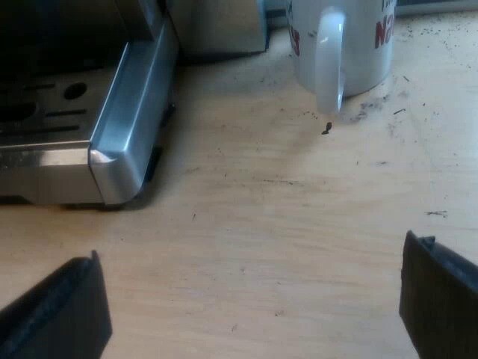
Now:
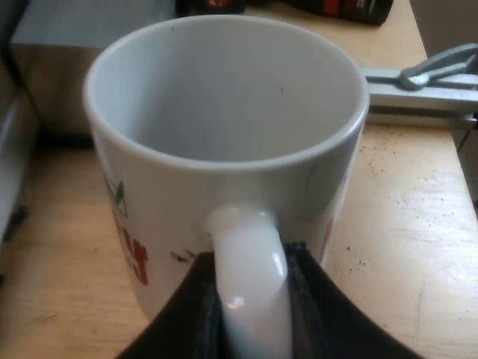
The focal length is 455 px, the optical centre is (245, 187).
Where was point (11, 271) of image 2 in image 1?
[168, 144]
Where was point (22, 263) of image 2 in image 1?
[175, 139]
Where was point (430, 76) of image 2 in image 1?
out of view
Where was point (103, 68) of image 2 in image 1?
out of view
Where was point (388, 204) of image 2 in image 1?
[461, 71]
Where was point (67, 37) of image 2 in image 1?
out of view
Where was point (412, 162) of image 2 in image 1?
out of view
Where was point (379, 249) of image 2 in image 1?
[450, 104]
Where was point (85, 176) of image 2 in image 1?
[211, 82]
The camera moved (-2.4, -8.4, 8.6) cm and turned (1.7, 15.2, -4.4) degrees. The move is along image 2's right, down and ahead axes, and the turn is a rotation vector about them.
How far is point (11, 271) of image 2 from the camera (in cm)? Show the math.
Match in image 1: (168, 144)
Lens distortion: small
Corrected for the turn = (168, 144) rotated by (-1.7, -15.2, 4.4) degrees = (39, 143)
Parallax in y = 143 - 271 = -128 px
Pixels from centre = 143 - 187 = -44 px
Depth = (focal length * move down - pixels from centre * move ahead) / parallax = (455 * (-8.4) - (-44) * 8.6) / (-128) = (-3822 - (-378.4)) / (-128) = -3443.6 / (-128) = 26.9 cm
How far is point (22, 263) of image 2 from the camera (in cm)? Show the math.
Match in image 1: (175, 139)
Lens distortion: small
Corrected for the turn = (175, 139) rotated by (-1.7, -15.2, 4.4) degrees = (47, 139)
Parallax in y = 139 - 263 = -124 px
Pixels from centre = 139 - 187 = -48 px
Depth = (focal length * move down - pixels from centre * move ahead) / parallax = (455 * (-8.4) - (-48) * 8.6) / (-124) = (-3822 - (-412.8)) / (-124) = -3409.2 / (-124) = 27.5 cm
